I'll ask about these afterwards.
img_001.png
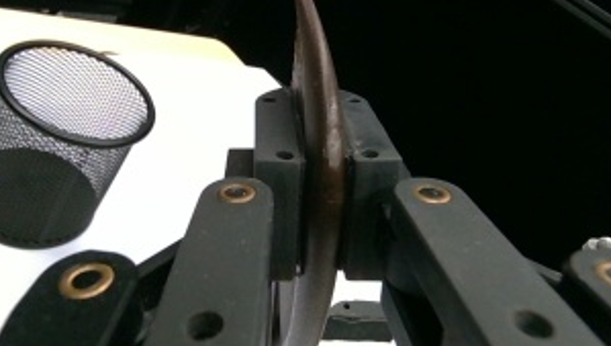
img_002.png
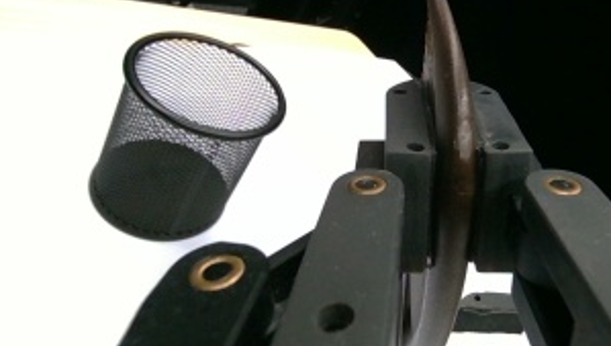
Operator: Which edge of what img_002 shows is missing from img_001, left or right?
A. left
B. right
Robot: A
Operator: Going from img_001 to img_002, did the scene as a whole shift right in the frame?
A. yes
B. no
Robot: A
